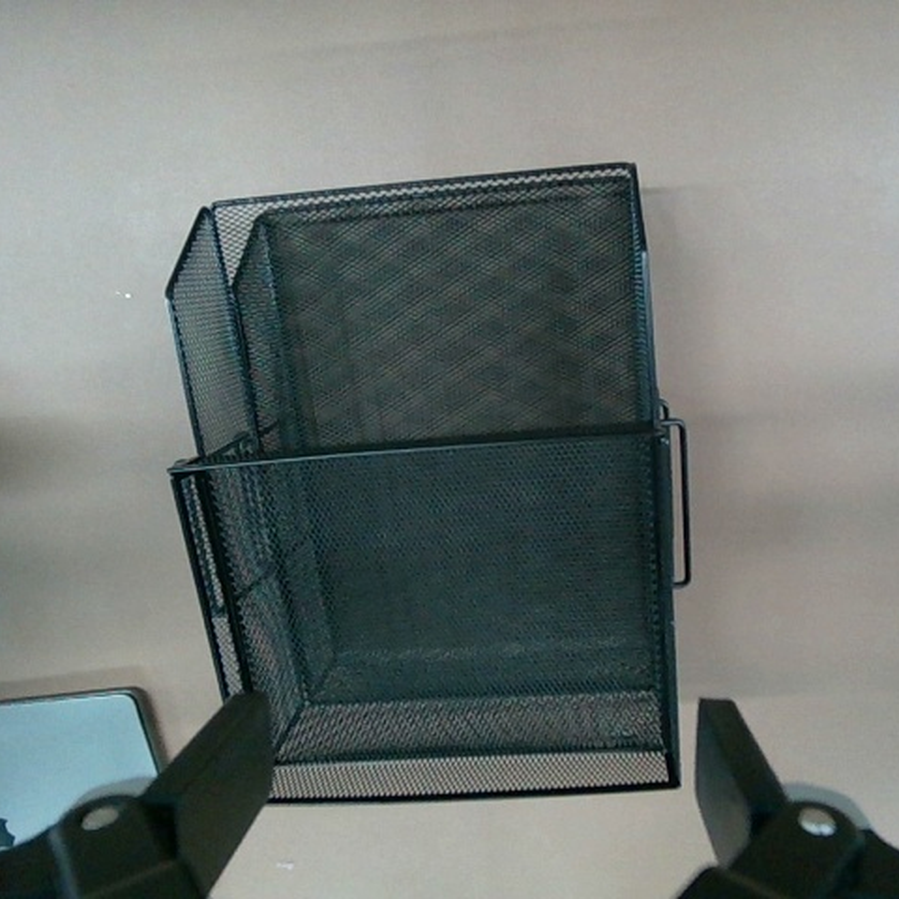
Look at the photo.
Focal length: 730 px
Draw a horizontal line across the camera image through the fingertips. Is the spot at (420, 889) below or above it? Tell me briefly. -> In the camera image, the spot at (420, 889) is below the fingertips.
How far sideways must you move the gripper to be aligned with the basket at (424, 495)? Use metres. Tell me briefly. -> Around 0.067 m to the left.
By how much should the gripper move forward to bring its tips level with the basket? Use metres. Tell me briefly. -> Approximately 0.351 m.
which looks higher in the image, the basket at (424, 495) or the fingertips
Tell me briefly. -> In the image, the basket at (424, 495) appears higher than the fingertips.
